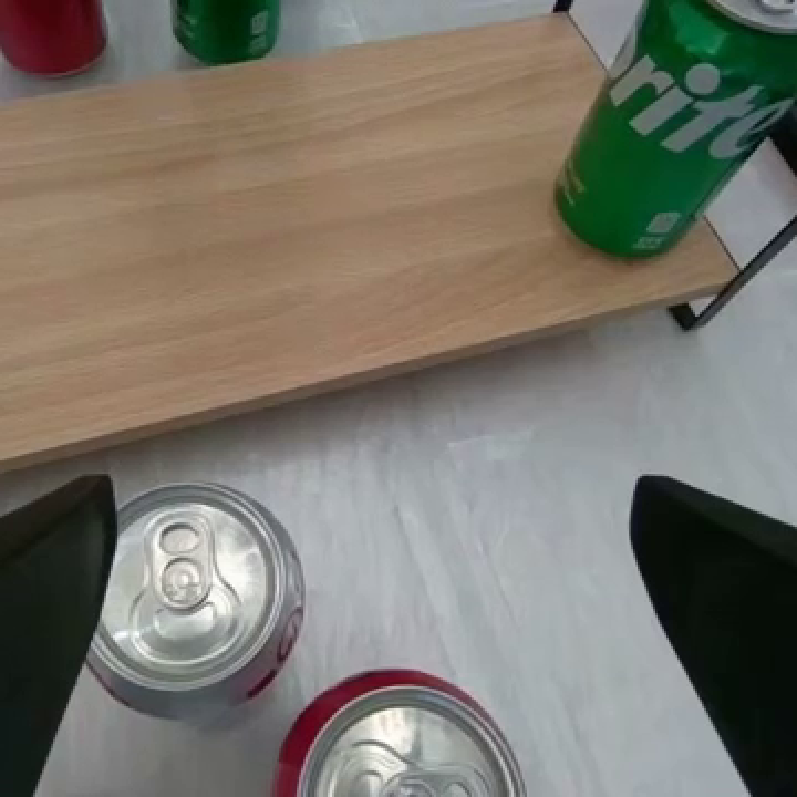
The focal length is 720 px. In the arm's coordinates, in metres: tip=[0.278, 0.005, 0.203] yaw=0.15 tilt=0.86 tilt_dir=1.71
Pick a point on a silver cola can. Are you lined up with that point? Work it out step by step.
Silver cola can: at (204, 607)
Where the gripper would land if it went straight down: (327, 684)
Gap right in the picture ≈ -0.036 m
Gap up in the picture ≈ 0.004 m
Picture right, in the arm's axes = (cos(yaw), sin(yaw)) = (cos(0.15), sin(0.15)) = (0.989, 0.149)
Picture up, in the arm's axes = (-sin(yaw), cos(yaw)) = (-0.149, 0.989)
Move = gap right * picture right + gap up * picture up = -0.036 * (0.989, 0.149) + 0.004 * (-0.149, 0.989) = (-0.036, -0.001) m
Target = tip + move = (0.278, 0.005) + (-0.036, -0.001) = (0.242, 0.004) m
Distance to move = sqrt((-0.036)^2 + (-0.001)^2) = 0.036 m
Lined up (within 0.02 m)? 0.036 >= 0.02, so no
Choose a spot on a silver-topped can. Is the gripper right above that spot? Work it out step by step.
Silver-topped can: at (395, 733)
Where the gripper would land if it went straight down: (327, 684)
Gap right in the picture ≈ 0.012 m
Gap up in the picture ≈ -0.025 m
Picture right, in the arm's axes = (cos(yaw), sin(yaw)) = (cos(0.15), sin(0.15)) = (0.989, 0.149)
Picture up, in the arm's axes = (-sin(yaw), cos(yaw)) = (-0.149, 0.989)
Move = gap right * picture right + gap up * picture up = 0.012 * (0.989, 0.149) + (-0.025) * (-0.149, 0.989) = (0.016, -0.023) m
Target = tip + move = (0.278, 0.005) + (0.016, -0.023) = (0.294, -0.018) m
Distance to move = sqrt(0.016^2 + (-0.023)^2) = 0.028 m
Lined up (within 0.02 m)? 0.028 >= 0.02, so no
